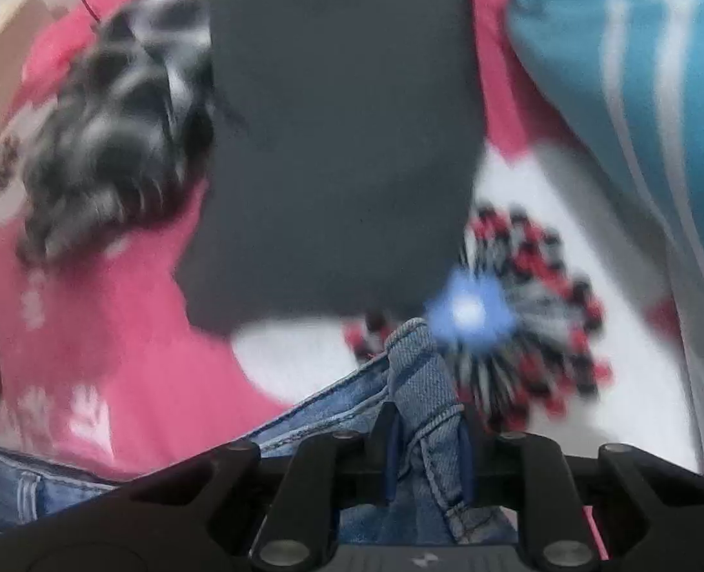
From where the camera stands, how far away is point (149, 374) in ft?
0.77

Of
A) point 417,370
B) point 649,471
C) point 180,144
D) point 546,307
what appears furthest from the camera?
point 180,144

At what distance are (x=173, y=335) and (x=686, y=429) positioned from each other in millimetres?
248

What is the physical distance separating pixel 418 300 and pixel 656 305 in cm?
10.9

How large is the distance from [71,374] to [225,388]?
0.11 metres

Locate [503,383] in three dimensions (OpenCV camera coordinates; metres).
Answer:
(0.062, 0.040, 0.189)

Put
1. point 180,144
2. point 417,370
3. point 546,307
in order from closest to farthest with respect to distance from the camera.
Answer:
point 417,370, point 546,307, point 180,144

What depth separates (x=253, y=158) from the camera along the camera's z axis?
230mm

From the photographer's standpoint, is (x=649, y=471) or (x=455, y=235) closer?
(x=649, y=471)

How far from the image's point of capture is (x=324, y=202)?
0.21 m

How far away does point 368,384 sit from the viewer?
0.510 feet

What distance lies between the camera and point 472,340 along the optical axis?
0.20 meters

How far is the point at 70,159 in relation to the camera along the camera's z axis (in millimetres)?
249

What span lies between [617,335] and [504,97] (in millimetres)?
149

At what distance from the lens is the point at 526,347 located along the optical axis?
0.19 meters

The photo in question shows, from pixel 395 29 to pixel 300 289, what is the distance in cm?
14.1

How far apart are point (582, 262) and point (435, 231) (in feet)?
0.23

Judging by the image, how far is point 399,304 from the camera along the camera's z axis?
0.702 feet

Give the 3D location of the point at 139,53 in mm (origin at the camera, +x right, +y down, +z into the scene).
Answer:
(-148, -156, 277)

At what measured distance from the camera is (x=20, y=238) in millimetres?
308

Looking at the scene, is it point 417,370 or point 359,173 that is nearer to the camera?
point 417,370

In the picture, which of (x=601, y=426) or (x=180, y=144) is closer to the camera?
(x=601, y=426)

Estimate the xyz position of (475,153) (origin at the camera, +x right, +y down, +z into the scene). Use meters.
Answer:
(0.058, -0.065, 0.223)
